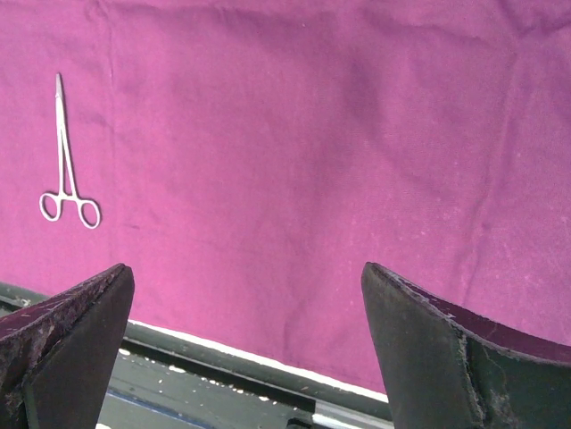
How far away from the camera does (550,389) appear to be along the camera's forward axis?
5.8 cm

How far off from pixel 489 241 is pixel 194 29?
26.6 centimetres

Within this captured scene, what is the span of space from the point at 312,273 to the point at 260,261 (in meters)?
0.046

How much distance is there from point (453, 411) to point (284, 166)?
0.234 meters

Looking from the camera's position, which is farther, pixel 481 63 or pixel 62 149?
pixel 62 149

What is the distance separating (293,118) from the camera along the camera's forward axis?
0.289 m

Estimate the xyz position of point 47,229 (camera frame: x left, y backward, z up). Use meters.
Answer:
(0.243, -0.374, -0.015)

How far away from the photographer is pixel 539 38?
0.243 m

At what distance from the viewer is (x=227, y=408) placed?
0.389 meters

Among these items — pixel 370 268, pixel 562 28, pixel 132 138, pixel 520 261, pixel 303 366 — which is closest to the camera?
pixel 370 268

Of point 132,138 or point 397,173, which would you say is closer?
point 397,173

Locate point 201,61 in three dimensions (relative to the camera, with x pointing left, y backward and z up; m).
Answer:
(0.065, -0.291, 0.117)

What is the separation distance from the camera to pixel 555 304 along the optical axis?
0.942ft

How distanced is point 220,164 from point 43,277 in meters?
0.249

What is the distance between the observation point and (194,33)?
0.286 meters

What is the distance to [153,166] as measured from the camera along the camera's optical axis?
1.072ft

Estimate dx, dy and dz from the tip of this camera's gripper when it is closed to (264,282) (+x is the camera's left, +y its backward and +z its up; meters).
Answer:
(0.004, -0.187, -0.038)

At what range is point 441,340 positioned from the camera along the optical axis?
9.0cm

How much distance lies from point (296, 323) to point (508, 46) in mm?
254

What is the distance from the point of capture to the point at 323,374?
34.9 centimetres

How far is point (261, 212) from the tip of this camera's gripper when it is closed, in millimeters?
170

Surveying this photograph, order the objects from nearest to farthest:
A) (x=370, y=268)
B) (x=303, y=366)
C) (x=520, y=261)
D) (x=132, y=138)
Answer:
(x=370, y=268)
(x=520, y=261)
(x=132, y=138)
(x=303, y=366)

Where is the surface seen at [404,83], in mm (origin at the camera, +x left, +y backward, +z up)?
(-80, -266, 88)

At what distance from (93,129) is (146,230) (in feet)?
0.331

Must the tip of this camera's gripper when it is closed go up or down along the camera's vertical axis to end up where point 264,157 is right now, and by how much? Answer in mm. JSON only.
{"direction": "up", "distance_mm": 66}

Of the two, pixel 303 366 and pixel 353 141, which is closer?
pixel 353 141

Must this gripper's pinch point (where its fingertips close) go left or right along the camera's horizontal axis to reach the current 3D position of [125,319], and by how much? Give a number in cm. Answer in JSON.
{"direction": "left", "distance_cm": 4.4}
